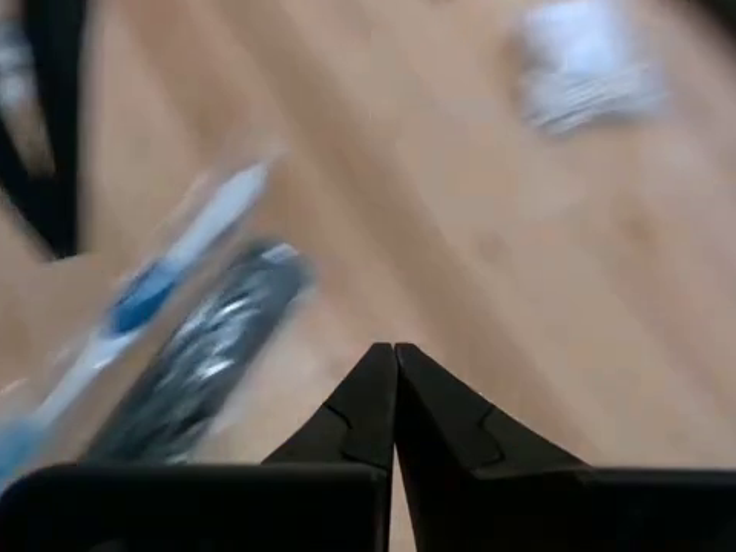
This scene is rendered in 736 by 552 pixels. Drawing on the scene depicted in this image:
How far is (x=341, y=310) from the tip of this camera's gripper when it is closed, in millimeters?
99

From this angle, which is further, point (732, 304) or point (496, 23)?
point (496, 23)

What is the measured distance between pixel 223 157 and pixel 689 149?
0.944 ft

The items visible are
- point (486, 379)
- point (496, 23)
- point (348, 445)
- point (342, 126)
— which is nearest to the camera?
point (348, 445)

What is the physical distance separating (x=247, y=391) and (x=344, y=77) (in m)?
0.172

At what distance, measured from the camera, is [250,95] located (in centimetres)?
24.1

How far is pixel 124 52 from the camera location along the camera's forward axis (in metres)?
0.230

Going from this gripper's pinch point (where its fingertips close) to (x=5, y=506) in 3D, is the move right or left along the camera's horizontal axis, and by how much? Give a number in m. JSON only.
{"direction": "left", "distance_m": 0.032}

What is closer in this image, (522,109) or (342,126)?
(342,126)

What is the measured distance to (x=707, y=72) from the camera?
368 millimetres

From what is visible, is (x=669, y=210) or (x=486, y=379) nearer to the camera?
(x=486, y=379)

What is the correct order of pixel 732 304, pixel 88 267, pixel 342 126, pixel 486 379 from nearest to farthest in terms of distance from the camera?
1. pixel 88 267
2. pixel 486 379
3. pixel 342 126
4. pixel 732 304

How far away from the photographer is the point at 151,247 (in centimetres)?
19.4

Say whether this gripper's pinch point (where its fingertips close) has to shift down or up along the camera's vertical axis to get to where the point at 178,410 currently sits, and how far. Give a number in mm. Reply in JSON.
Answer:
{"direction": "down", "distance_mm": 27}

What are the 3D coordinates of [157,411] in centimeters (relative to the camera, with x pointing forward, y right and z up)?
(16.4, -7.1, -4.6)

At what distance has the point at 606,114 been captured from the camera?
314 mm

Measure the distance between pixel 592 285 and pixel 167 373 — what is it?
7.89 inches

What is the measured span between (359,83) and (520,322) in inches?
5.82

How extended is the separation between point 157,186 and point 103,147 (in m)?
0.029

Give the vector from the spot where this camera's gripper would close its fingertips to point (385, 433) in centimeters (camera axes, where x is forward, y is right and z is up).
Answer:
(-4.3, -0.3, -0.2)

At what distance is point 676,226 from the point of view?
0.289 m

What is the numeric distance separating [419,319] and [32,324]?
147mm

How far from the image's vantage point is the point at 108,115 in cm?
21.3

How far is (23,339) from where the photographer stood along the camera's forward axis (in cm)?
16.7

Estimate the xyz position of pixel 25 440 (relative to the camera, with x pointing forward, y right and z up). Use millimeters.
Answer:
(154, -110, -53)

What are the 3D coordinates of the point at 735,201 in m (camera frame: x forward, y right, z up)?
(0.314, 0.225, 0.046)

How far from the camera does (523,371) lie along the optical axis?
219 millimetres
